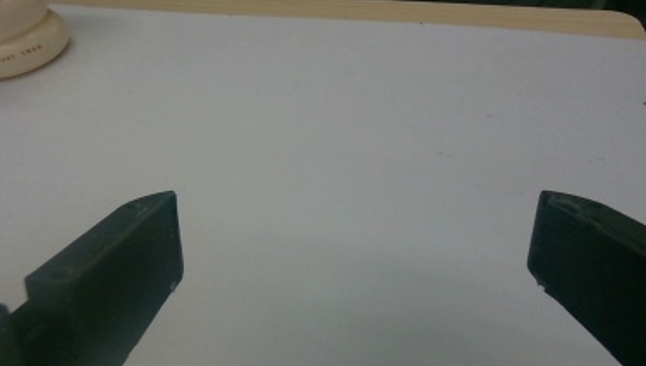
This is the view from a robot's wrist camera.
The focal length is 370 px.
### Compute the depth of the spot at (162,88) in camera coordinates. In mm, please.
I'd say 314 mm.

### farther from camera: the spot at (26,91) or the spot at (282,129)?
the spot at (26,91)

### Now find how far the spot at (122,114) is from the spot at (26,91). In mm, please.
About 119 mm apart.

### Need depth of the spot at (581,83) from the camera. In mm, please.
About 264 mm.

